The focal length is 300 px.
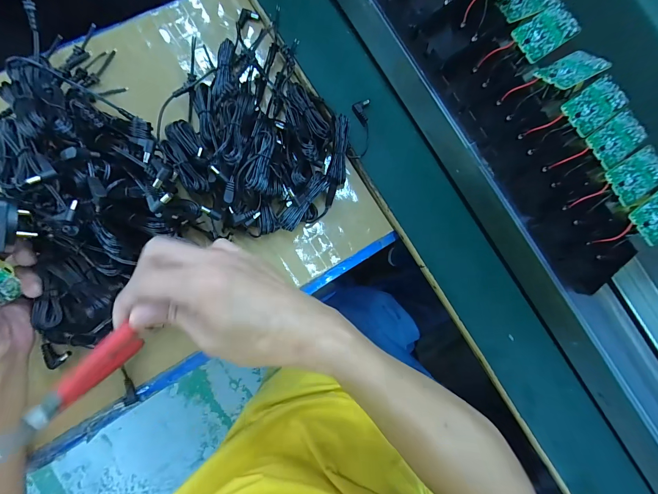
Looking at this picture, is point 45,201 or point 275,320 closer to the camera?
point 275,320

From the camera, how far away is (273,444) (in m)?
0.336

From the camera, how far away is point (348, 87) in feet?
1.194

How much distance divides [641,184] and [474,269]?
0.168 m

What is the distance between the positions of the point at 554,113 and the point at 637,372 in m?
0.276

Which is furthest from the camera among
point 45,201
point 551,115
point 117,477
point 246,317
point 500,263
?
point 117,477

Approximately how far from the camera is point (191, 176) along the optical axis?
0.311m

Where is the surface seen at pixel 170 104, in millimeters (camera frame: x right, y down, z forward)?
(-184, -165, 347)

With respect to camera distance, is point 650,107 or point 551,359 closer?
point 551,359

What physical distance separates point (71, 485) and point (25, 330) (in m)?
0.997

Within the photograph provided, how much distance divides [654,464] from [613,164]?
0.332 m

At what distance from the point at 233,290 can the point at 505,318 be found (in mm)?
325

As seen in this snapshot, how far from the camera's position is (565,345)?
34.5 cm

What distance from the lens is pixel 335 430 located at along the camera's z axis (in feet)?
1.132

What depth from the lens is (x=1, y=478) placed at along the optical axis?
257 millimetres

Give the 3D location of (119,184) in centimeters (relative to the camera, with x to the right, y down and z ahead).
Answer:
(-19.9, -5.9, 28.3)

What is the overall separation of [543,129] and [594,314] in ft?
0.629

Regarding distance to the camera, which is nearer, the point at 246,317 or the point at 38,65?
the point at 246,317

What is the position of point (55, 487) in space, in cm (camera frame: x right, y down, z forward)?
(-81.6, 71.6, 89.4)

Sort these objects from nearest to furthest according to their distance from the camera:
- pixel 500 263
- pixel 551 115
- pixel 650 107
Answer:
pixel 551 115, pixel 500 263, pixel 650 107

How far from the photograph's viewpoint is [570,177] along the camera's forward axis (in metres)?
0.298

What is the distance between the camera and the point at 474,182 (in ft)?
1.071

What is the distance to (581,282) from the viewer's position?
0.291 metres
